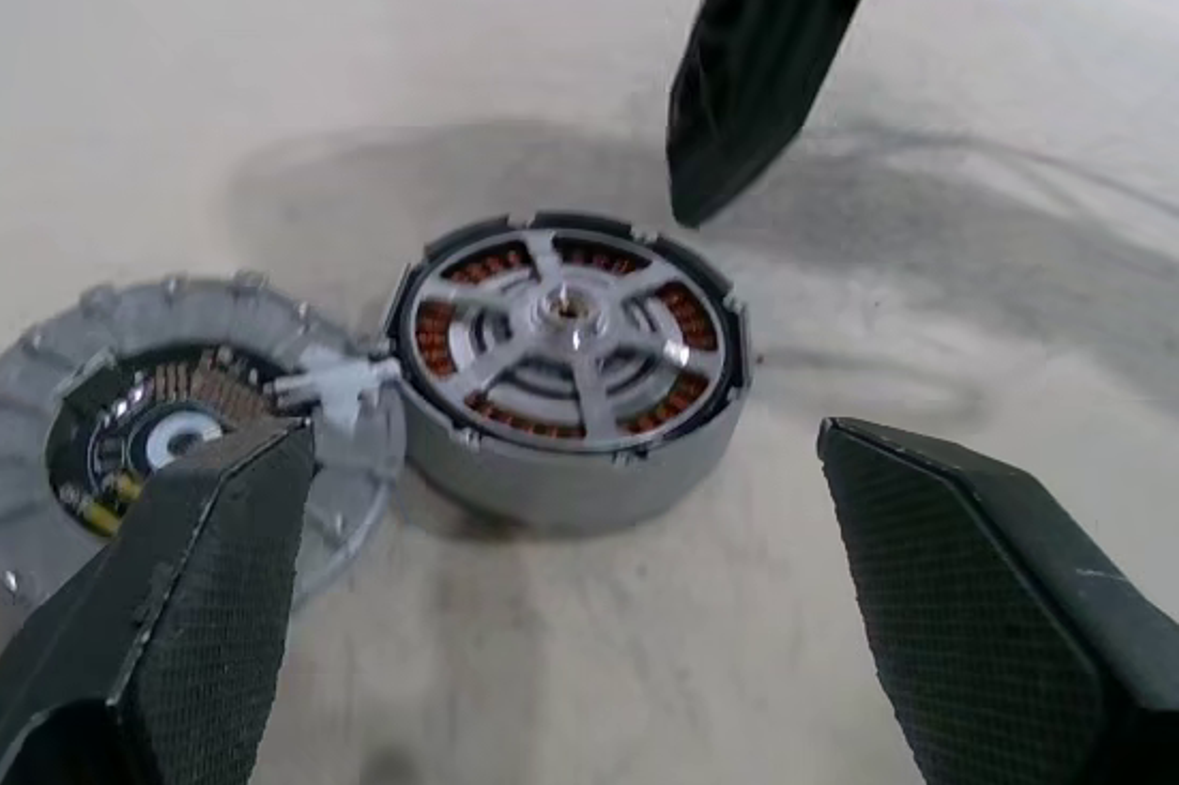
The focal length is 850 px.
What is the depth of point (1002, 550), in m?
0.069
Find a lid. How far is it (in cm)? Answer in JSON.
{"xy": [155, 439], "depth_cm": 16.3}
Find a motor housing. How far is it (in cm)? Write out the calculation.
Location: (572, 471)
Edge pixels: (407, 370), (749, 370)
Span in pixels = 749 - 407 = 342 px
Physical span ≈ 7.8 cm
Distance = focal length × physical span / span in pixels = 850 × 7.8 / 342 = 19.4 cm
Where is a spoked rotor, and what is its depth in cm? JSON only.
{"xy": [568, 345], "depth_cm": 19.5}
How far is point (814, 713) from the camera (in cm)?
15.7
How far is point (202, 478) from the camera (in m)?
0.078
